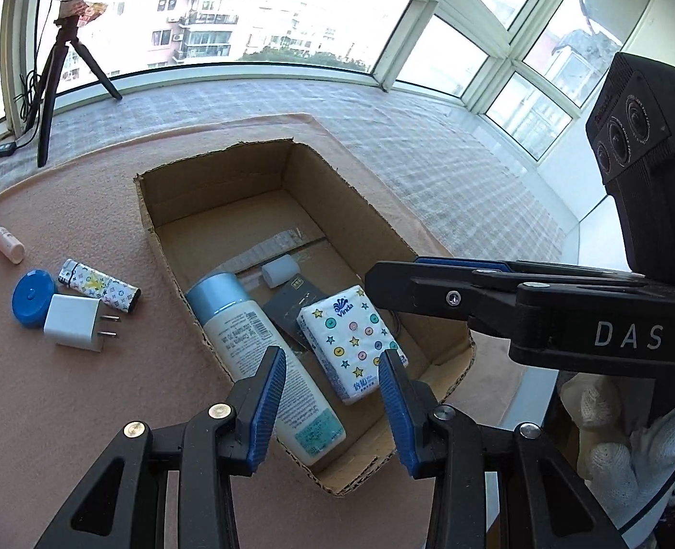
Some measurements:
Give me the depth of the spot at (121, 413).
14.3 centimeters.
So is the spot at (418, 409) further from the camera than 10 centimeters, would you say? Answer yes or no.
No.
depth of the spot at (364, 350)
20.0 centimeters.
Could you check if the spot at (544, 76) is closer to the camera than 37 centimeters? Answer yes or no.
No.
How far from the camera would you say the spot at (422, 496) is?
18.4 centimeters.
